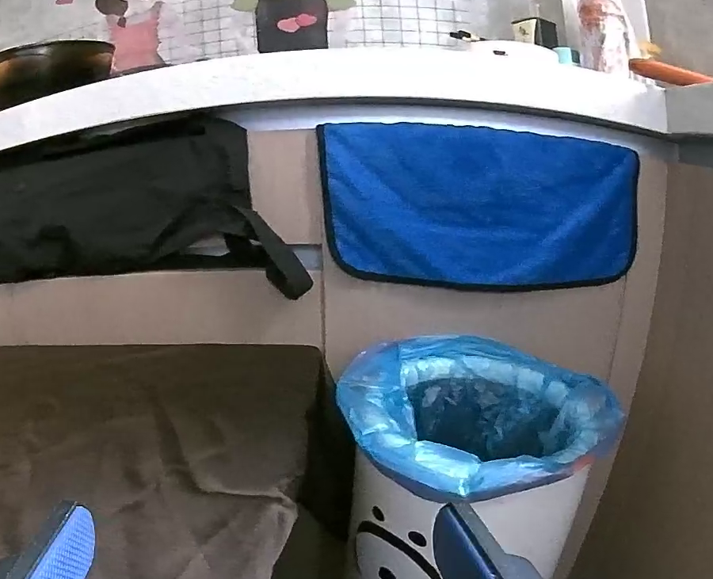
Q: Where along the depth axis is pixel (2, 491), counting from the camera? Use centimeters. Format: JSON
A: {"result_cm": 27.5}
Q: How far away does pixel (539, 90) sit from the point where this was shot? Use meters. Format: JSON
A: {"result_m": 0.455}
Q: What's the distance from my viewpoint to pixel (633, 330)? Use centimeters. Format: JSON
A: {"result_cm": 54.0}
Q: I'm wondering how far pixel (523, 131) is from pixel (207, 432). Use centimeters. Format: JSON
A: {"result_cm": 43.7}
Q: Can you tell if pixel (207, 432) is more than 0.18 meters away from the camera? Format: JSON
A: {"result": true}
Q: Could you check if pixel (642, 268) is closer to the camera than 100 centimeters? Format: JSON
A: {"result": true}
